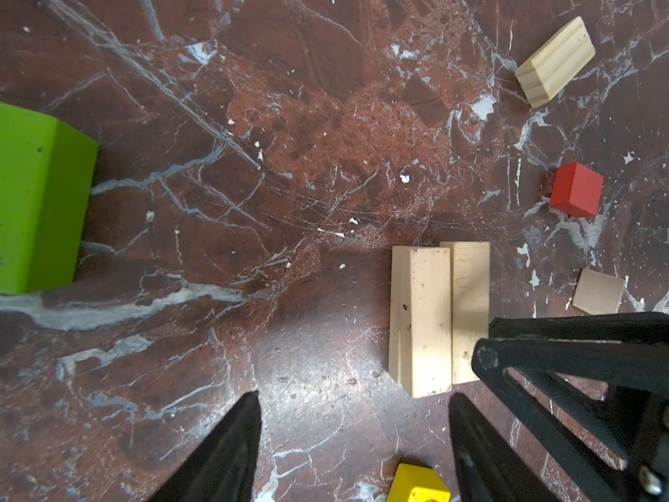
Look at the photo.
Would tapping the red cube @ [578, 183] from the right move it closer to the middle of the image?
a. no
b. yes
b
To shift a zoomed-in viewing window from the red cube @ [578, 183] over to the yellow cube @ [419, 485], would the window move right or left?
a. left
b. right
a
